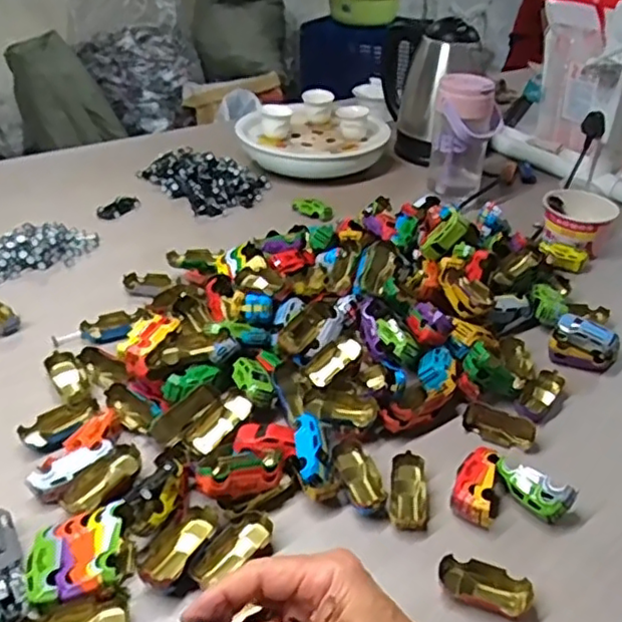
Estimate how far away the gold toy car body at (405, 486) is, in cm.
51.2
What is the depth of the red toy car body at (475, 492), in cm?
51.4
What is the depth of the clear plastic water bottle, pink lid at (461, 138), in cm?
93.3
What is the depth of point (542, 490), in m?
0.497
